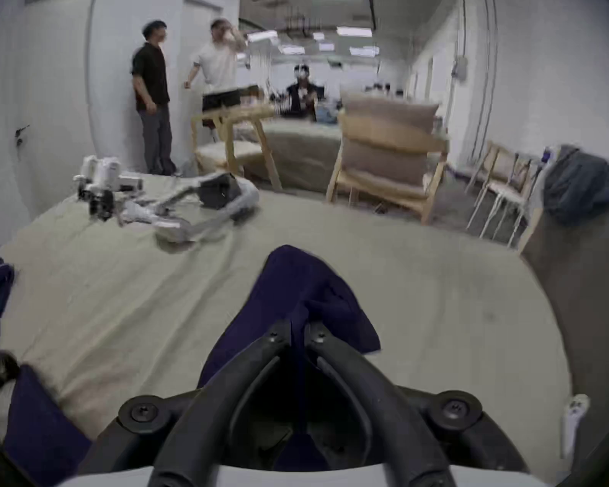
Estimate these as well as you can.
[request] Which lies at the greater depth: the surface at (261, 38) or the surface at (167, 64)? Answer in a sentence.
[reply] The surface at (261, 38) is farther.
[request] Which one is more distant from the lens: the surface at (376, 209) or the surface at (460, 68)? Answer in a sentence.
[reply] The surface at (460, 68) is the more distant one.
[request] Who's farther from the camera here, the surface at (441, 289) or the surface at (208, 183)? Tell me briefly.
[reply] Farther: the surface at (208, 183)
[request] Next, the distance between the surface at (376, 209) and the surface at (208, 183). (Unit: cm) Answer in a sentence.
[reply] That's roughly 140 cm.
